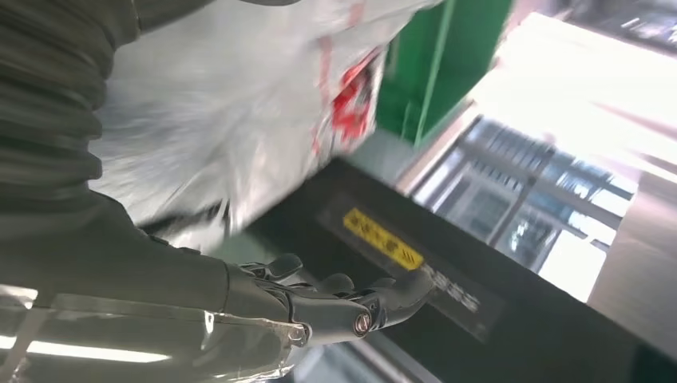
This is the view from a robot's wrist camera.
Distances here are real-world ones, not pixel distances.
Straight-line distance, the spot at pixel (283, 196) to the spot at pixel (305, 180): thirty-one millimetres.
From where the picture was taken, the spot at pixel (305, 180) is about three hundred eighty-seven millimetres away.
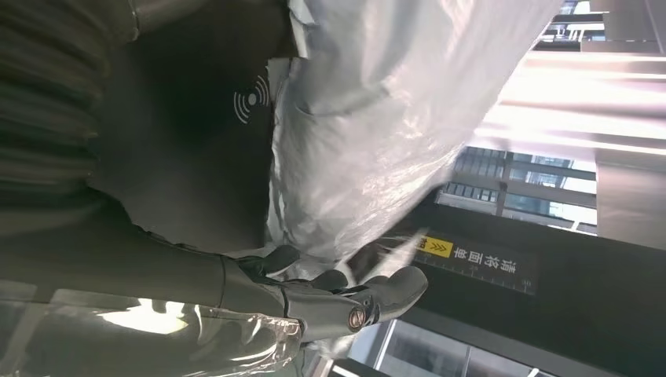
Straight-line distance, the spot at pixel (256, 196) to the spot at pixel (422, 306): two hundred one millimetres.
From where the picture was taken, the spot at pixel (256, 196) is about three hundred sixty-six millimetres away.
